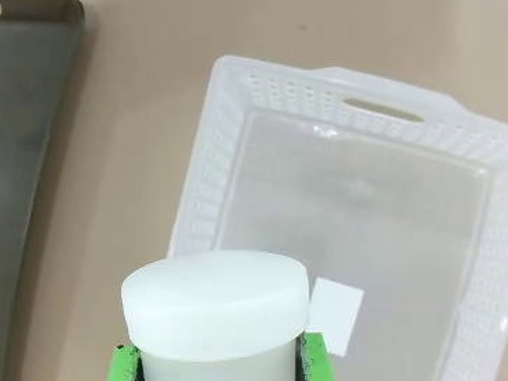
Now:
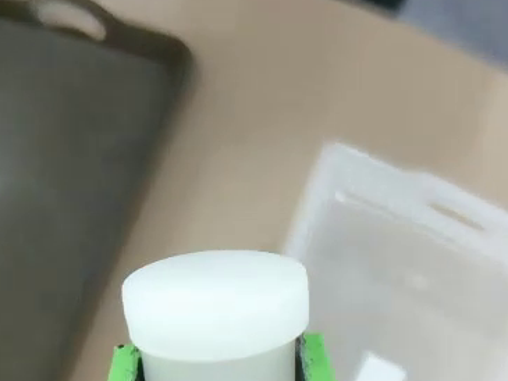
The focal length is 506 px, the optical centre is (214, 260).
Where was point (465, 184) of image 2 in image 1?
[394, 75]
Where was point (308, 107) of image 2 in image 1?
[207, 31]
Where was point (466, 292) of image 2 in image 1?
[418, 193]
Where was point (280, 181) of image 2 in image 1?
[190, 112]
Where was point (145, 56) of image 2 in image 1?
[39, 21]
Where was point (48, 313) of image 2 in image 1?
out of view
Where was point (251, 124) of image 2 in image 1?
[151, 62]
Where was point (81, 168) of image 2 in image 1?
out of view
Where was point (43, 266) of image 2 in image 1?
out of view
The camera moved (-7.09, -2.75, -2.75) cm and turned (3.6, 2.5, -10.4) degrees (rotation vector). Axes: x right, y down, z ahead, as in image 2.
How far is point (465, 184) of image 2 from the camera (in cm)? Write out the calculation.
In image 1: (394, 75)
Lens distortion: too large to triangulate
Depth by eye ≈ 38.6 cm
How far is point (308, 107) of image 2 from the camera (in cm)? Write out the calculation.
In image 1: (207, 31)
Lens distortion: too large to triangulate
Depth by eye ≈ 40.9 cm
